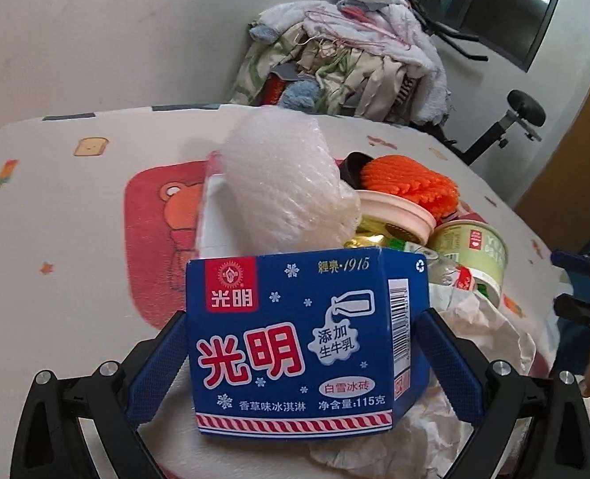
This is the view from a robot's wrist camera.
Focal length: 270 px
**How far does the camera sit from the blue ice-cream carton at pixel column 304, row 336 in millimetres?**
~98 millimetres

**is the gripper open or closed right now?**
it's open, with its two fingers spread wide apart.

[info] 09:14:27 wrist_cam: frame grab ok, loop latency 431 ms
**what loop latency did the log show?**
the log showed a loop latency of 431 ms.

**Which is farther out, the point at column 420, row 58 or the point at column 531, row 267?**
The point at column 420, row 58

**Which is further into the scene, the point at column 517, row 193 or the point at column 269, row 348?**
The point at column 517, row 193

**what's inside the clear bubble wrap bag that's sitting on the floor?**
the bubble wrap isn't on the floor, it's on top of the pile on the table.

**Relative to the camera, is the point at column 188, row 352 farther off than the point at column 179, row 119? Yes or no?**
No

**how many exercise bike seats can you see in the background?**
there's one, a black seat over on the right.

